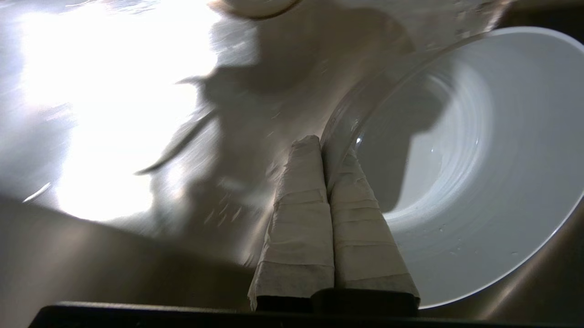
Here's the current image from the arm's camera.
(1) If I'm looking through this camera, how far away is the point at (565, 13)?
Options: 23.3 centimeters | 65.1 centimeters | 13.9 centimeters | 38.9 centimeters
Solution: 23.3 centimeters
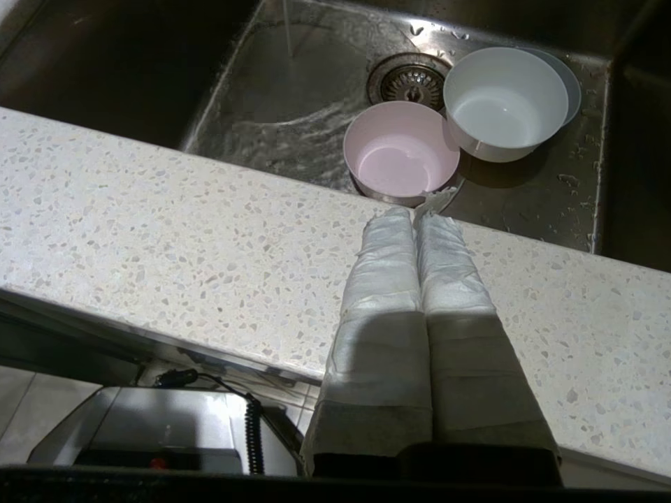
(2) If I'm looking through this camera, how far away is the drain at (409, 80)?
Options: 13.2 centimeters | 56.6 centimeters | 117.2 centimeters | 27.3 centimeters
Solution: 56.6 centimeters
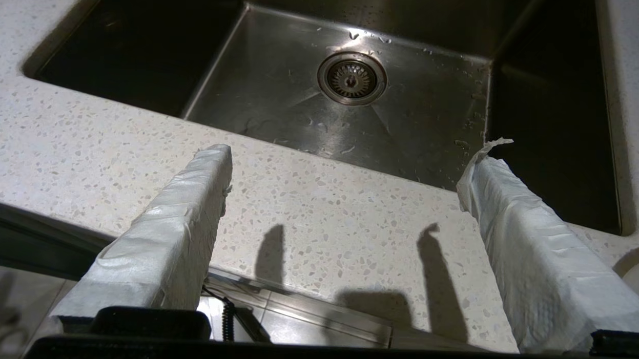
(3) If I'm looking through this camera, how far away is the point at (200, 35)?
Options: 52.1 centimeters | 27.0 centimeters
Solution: 52.1 centimeters
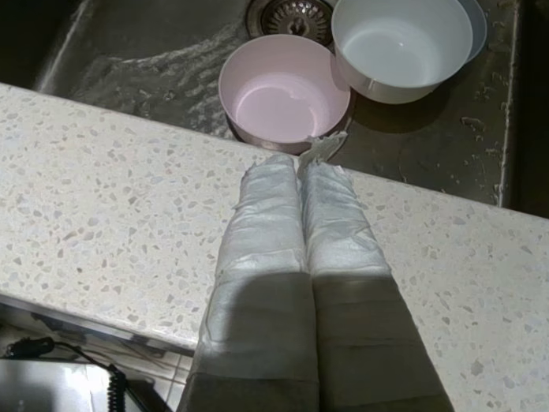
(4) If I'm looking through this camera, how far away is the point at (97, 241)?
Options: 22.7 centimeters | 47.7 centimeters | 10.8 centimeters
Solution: 22.7 centimeters
